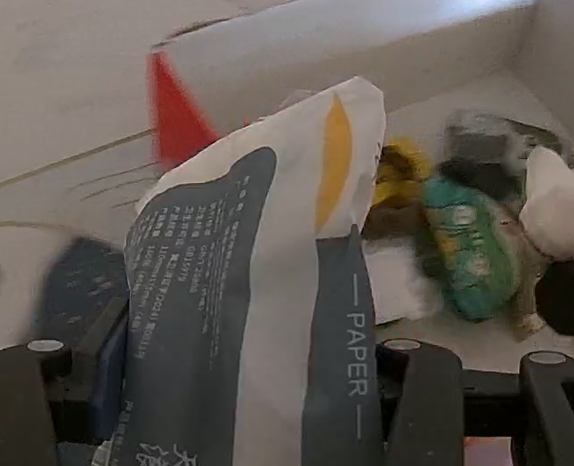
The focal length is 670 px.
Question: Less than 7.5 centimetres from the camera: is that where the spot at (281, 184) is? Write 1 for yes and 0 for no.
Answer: 0

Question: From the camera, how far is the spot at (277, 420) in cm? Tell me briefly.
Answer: Around 10.3 centimetres.

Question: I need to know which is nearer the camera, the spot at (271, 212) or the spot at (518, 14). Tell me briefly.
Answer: Going with the spot at (271, 212).

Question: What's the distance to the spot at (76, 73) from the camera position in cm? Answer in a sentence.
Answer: I'd estimate 41.5 centimetres.

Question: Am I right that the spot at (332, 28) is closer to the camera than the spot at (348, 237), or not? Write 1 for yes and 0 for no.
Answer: 0

